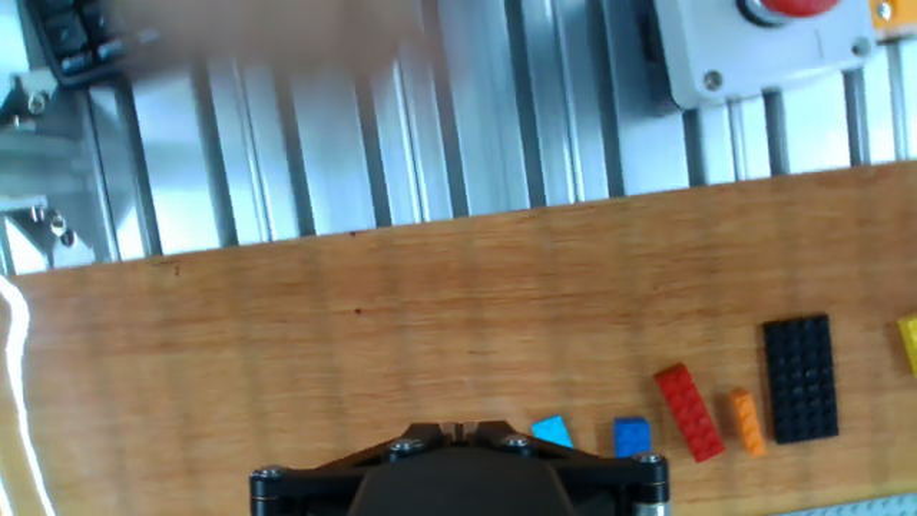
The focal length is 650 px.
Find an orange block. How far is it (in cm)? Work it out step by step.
Pixel: (745, 420)
Opposite edges: (739, 389), (756, 456)
Span in the image = sqrt((756 - 739)^2 + (456 - 389)^2) = 69 px
Real span: about 3.4 cm
Distance from the camera = focal length * real span / span in the image = 650 * 3.4 / 69 = 32.0 cm
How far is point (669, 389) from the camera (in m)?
0.327
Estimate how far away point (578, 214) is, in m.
0.329
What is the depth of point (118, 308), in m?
0.342
